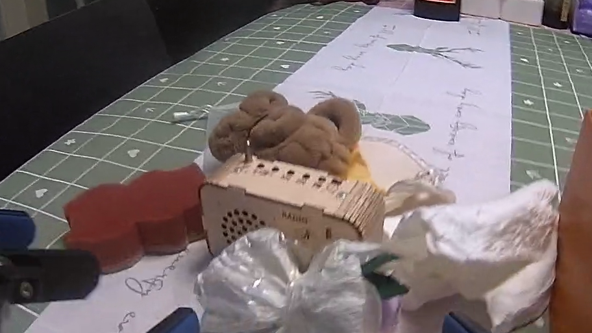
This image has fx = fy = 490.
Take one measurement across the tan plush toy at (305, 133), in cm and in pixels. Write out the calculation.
Actual size ~ 12.1 cm
Endpoints: (220, 122), (358, 140)
Size in pixels = sqrt((358 - 220)**2 + (140 - 122)**2) = 139 px
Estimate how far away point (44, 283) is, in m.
0.137
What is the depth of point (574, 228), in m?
0.277
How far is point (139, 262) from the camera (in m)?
0.342
